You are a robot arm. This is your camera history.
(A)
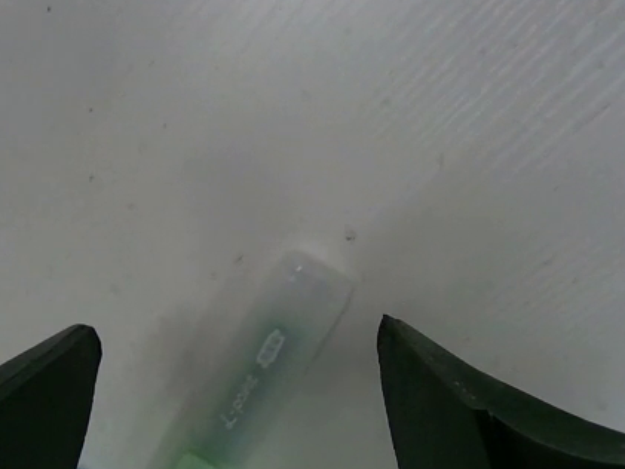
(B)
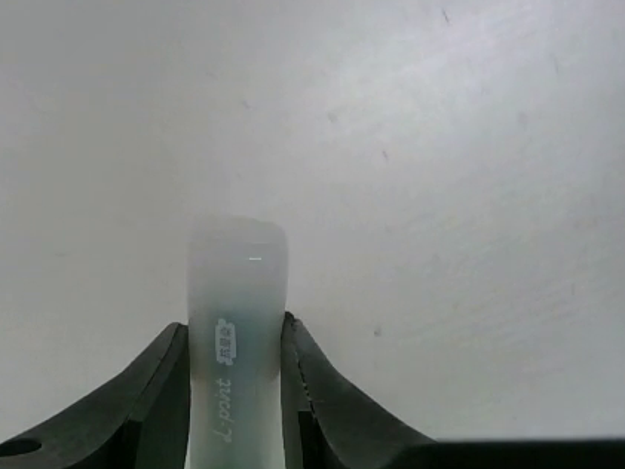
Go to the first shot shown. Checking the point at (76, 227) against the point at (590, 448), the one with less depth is the point at (590, 448).
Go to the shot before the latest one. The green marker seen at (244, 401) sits 190 mm from the camera.
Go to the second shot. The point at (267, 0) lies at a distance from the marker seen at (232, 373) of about 175 mm.
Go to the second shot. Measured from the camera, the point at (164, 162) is 260 mm away.
